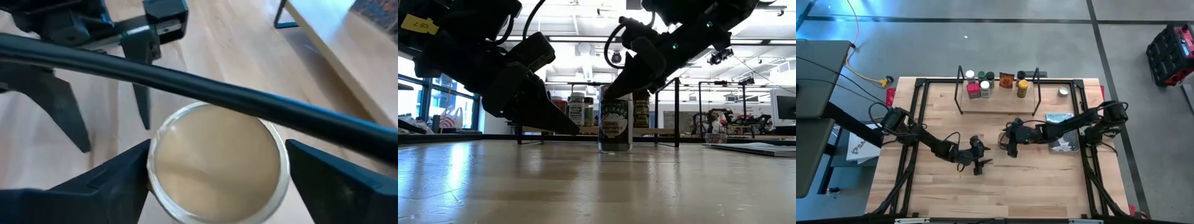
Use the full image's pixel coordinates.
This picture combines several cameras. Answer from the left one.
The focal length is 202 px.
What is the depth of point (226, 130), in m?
0.098
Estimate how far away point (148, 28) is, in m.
0.154
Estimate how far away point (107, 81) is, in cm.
25.0
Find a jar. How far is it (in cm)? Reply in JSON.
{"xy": [217, 163], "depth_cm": 9.3}
